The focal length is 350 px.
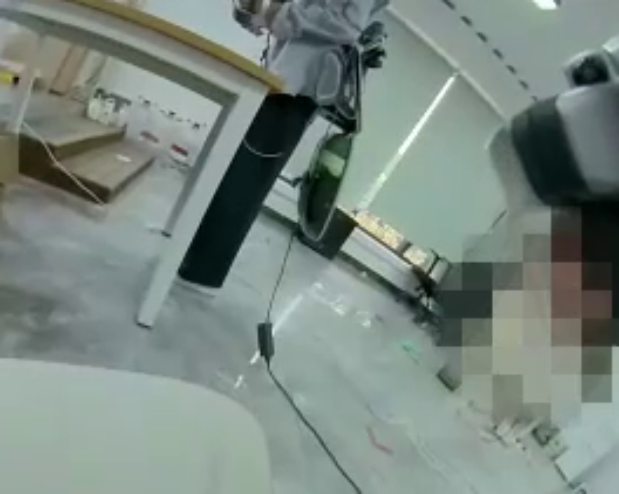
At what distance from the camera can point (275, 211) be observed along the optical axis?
148.67 inches

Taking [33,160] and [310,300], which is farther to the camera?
[310,300]

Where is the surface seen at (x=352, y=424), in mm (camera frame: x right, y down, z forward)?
(179, 613, 1167)

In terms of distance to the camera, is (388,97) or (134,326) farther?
(388,97)

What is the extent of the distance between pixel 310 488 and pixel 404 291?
3.596 m

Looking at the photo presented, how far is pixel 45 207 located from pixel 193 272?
75.6cm

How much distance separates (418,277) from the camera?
13.986ft

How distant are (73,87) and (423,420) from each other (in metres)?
3.726

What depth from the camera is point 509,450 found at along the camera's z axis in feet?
6.828

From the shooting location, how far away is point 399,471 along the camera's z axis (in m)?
1.071

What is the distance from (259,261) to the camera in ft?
7.266

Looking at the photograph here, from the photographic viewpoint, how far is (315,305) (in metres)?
2.067

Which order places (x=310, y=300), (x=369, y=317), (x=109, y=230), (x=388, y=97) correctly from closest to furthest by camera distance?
(x=109, y=230) < (x=310, y=300) < (x=369, y=317) < (x=388, y=97)

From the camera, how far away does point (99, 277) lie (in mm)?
1080

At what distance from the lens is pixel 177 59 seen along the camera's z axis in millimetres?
779

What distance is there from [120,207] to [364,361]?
1514 mm

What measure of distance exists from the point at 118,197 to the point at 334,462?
5.792 ft

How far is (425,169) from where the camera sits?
13.642 feet

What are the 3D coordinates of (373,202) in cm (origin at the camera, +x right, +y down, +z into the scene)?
(70.3, -49.5, 416.4)

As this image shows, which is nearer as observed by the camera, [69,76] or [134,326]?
[134,326]

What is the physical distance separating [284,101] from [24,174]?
136.7 cm

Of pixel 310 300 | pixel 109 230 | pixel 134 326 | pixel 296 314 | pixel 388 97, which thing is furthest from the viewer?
pixel 388 97

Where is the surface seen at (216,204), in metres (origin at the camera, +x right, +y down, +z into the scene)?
(-0.307, -0.153, 1.229)
